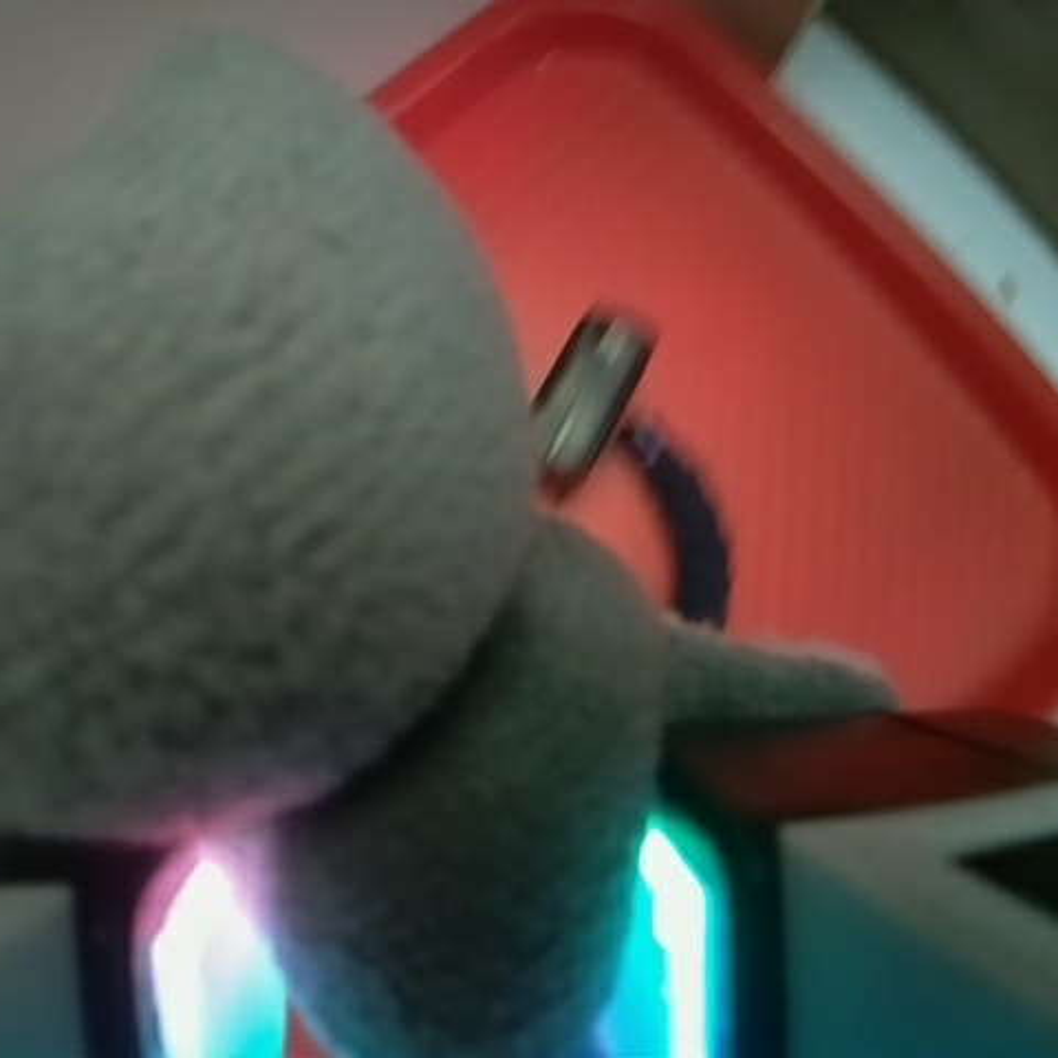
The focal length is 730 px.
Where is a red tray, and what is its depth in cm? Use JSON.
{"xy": [900, 422], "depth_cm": 23.4}
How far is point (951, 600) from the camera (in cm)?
23.1
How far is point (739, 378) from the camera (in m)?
0.238
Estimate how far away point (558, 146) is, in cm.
24.4
